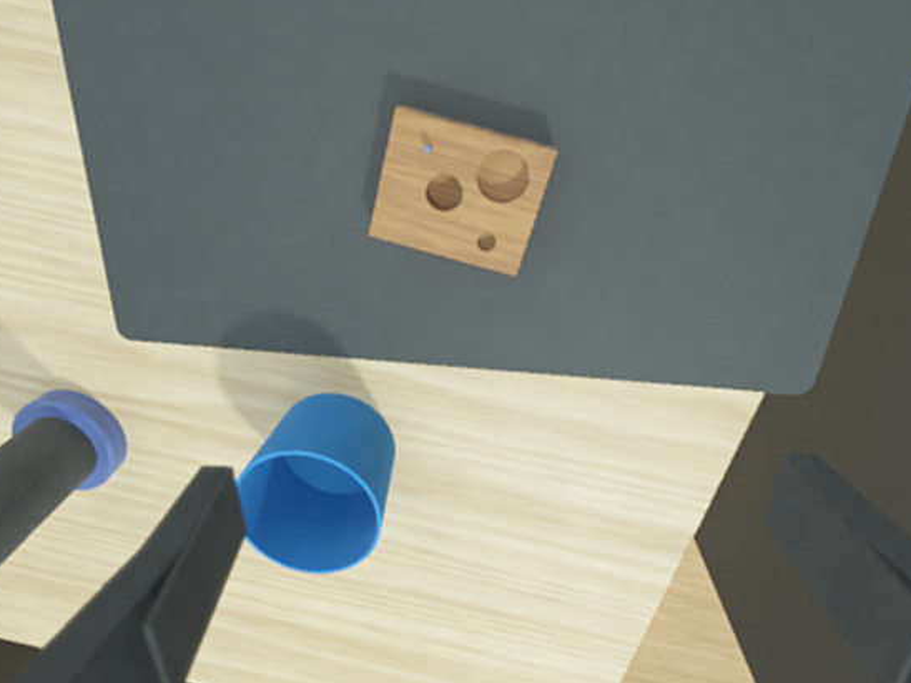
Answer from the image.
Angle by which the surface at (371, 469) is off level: 87°
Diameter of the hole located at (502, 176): 3.2 centimetres
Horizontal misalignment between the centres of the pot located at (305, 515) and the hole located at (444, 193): 22.8 centimetres
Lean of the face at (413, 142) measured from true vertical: 90°
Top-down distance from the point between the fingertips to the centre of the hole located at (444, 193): 3.6 centimetres
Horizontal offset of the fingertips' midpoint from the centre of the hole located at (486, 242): 2.4 centimetres
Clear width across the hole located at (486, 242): 1.2 centimetres
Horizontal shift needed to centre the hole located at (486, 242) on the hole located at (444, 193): 4.1 centimetres
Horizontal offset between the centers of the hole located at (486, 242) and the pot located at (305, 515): 21.4 centimetres
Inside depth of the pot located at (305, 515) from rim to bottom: 8.2 centimetres
